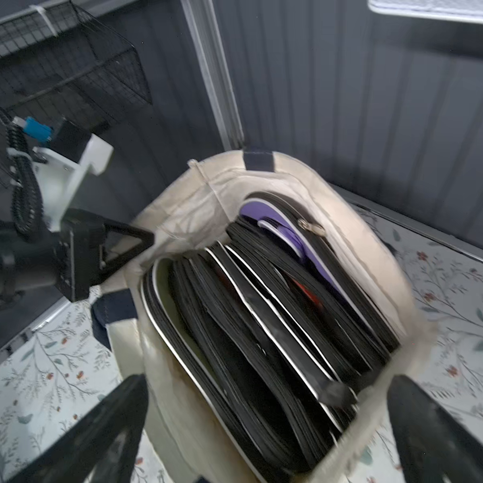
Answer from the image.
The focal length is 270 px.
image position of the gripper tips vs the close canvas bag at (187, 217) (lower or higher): lower
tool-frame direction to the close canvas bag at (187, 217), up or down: down
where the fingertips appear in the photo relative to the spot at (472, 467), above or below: above
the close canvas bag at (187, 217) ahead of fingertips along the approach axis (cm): 25.8
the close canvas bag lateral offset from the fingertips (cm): left by 11.1
